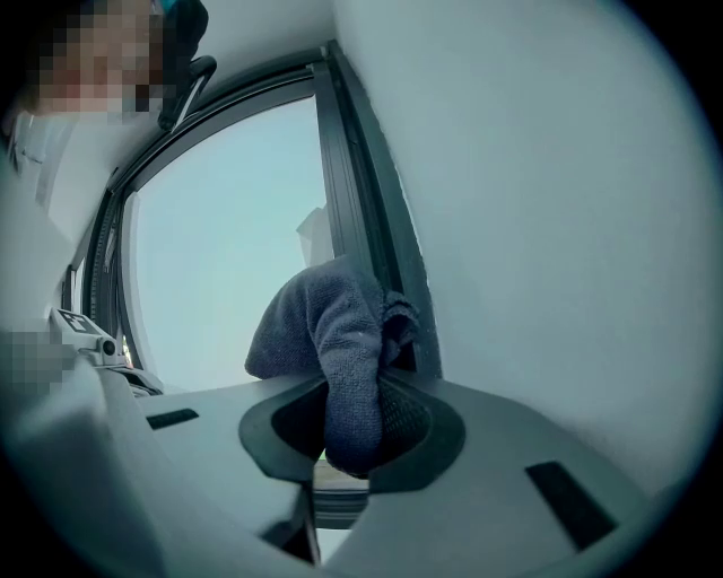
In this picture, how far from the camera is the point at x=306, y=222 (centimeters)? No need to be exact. It's roughly 29 centimeters from the lens.
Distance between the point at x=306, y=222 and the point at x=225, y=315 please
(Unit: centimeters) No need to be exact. Best guess: 27 centimeters.
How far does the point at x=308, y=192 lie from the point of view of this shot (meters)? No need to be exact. About 0.32 meters.
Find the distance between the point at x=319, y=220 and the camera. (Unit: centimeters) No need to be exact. 27 centimeters.
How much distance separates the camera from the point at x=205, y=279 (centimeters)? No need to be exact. 32 centimeters or so.
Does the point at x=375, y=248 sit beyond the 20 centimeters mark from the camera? No.
